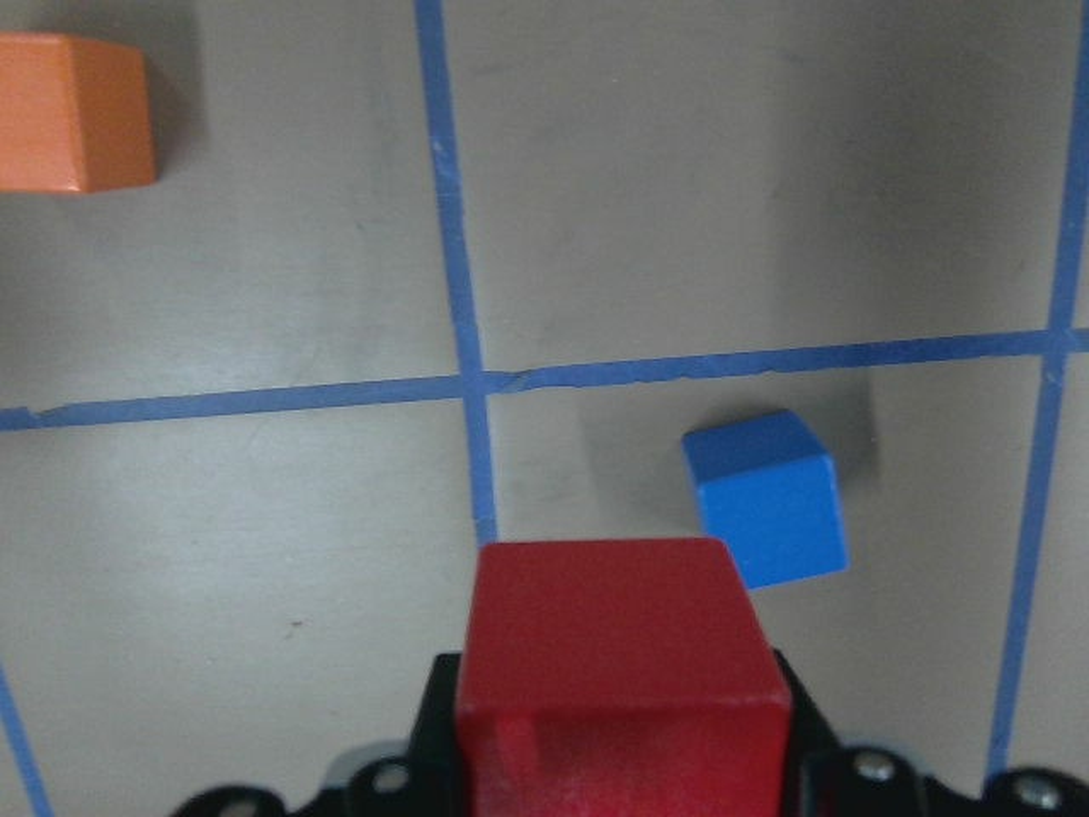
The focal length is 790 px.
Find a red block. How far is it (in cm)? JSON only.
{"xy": [621, 690], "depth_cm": 11.9}
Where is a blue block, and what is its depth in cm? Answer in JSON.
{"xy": [761, 472], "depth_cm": 28.6}
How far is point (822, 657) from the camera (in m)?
0.369
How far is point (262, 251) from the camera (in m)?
0.314
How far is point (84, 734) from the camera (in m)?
0.392
